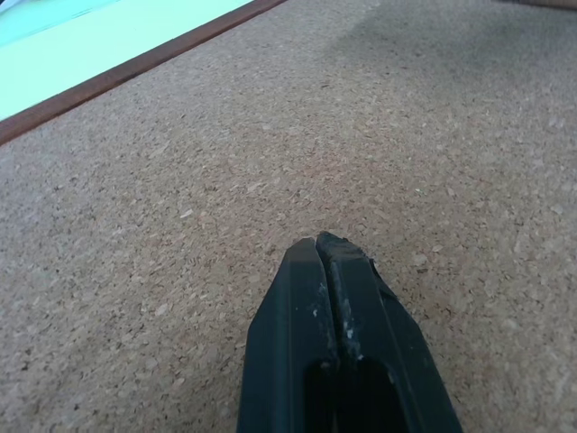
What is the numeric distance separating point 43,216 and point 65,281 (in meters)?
0.035

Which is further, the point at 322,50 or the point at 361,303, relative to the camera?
the point at 322,50

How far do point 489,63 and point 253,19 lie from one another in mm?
145

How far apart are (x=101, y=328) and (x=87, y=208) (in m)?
0.052

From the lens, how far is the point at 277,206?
4.82 inches

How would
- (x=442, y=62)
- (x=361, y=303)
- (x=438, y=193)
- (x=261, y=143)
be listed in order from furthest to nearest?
1. (x=442, y=62)
2. (x=261, y=143)
3. (x=438, y=193)
4. (x=361, y=303)

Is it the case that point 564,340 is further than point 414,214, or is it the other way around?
point 414,214

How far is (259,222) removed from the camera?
0.119 meters

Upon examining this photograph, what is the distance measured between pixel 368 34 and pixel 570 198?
5.42 inches

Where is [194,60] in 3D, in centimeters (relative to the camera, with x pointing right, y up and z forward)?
(-5.3, 8.9, 19.9)

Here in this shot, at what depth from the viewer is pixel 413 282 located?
0.099m

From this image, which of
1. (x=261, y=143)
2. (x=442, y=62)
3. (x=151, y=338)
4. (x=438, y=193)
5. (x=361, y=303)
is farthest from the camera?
(x=442, y=62)

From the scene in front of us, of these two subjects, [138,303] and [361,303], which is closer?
[361,303]

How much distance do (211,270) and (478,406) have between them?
0.253ft

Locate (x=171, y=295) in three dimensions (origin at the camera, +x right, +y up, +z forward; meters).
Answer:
(-0.034, -0.023, 0.104)

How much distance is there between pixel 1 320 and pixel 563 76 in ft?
0.763

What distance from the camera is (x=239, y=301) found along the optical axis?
3.97 inches

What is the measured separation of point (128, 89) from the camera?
18.6 cm

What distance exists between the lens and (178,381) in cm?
8.9

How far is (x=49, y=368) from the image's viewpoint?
0.307 ft

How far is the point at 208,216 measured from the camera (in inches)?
4.83

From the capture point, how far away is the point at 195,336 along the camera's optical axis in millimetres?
96

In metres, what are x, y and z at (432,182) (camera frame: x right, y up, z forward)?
(0.050, 0.012, 0.122)
